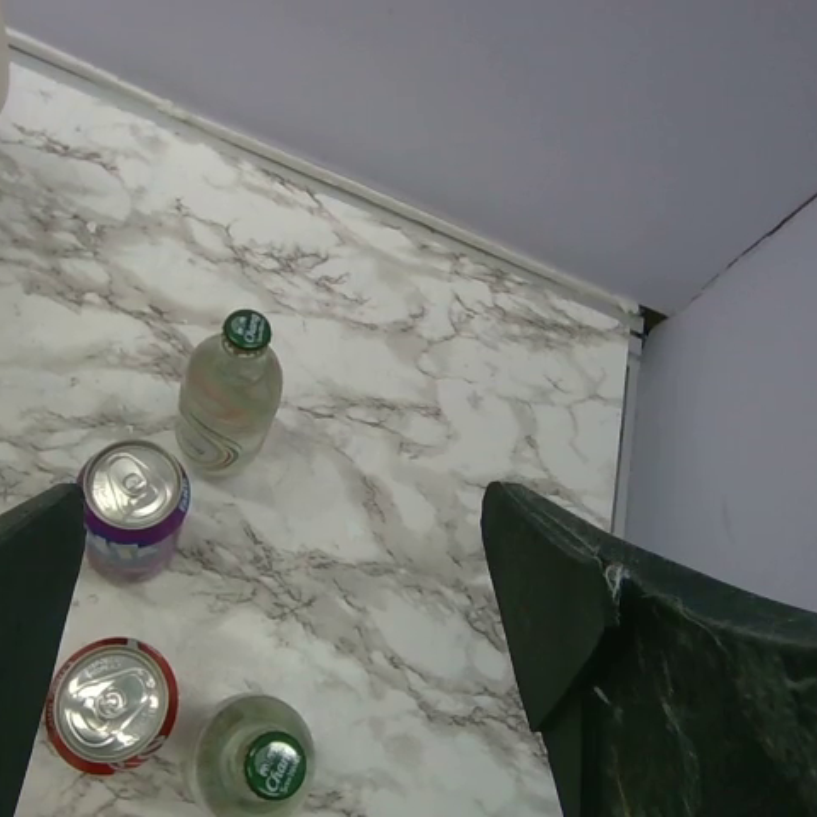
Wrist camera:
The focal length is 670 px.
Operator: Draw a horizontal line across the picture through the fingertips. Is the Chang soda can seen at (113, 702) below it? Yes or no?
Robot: Yes.
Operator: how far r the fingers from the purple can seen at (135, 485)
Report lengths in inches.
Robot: 9.7 inches.
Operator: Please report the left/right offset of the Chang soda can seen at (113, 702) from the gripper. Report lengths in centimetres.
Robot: 9.2 centimetres to the left.
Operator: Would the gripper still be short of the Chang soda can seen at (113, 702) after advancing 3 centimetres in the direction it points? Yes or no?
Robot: No.
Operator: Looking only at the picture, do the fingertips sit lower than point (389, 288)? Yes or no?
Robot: Yes.
